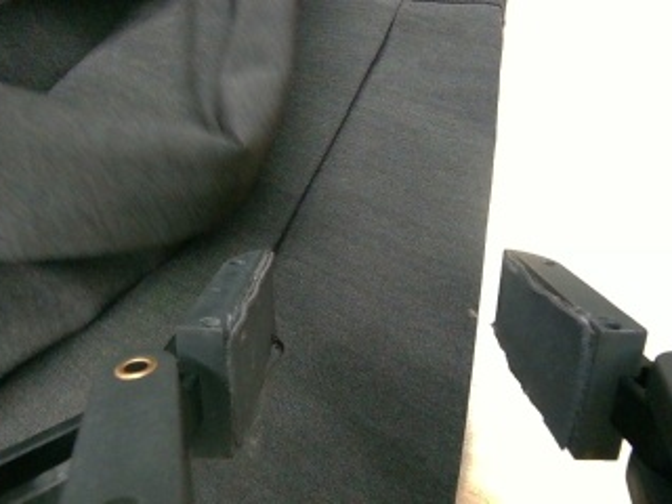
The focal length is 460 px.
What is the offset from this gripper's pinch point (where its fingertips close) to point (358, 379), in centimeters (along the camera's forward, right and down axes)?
(1.6, -0.5, 2.9)

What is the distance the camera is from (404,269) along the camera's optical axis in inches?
5.63

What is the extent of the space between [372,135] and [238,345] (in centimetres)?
11.7

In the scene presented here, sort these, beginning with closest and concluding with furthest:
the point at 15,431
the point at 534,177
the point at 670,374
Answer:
the point at 670,374
the point at 15,431
the point at 534,177

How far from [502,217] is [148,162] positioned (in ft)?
0.36

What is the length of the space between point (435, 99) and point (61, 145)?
0.13 meters

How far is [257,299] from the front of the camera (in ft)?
0.28

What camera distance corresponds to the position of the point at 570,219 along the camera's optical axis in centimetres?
14.9

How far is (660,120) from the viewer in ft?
0.55

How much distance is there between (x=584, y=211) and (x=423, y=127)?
0.210 ft

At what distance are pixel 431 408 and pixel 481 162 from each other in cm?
8.8

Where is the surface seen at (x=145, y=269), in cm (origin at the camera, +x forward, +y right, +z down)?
(14.3, -5.9, 0.6)

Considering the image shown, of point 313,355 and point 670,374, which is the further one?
point 313,355

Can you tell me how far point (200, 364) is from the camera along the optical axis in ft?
0.23

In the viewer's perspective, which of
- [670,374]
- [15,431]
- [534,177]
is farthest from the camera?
[534,177]

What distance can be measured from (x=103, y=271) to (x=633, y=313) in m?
0.15

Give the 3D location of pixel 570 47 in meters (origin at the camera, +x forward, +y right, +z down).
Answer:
(0.190, 0.100, -0.087)

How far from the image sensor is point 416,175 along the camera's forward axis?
16.1 centimetres

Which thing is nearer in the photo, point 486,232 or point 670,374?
point 670,374

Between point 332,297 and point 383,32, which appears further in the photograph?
point 383,32

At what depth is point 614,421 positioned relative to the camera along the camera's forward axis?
0.07 metres

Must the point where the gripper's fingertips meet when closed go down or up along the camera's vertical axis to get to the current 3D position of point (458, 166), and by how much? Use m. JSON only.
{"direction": "up", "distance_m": 0.037}

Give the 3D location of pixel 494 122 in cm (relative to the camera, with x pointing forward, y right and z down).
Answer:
(17.0, 6.0, -4.9)

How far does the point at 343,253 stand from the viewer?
0.15m

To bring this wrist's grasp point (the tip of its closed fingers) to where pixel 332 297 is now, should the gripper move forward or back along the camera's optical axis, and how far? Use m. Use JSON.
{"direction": "forward", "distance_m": 0.028}

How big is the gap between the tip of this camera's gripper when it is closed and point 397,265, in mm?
33

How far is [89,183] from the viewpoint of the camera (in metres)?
0.11
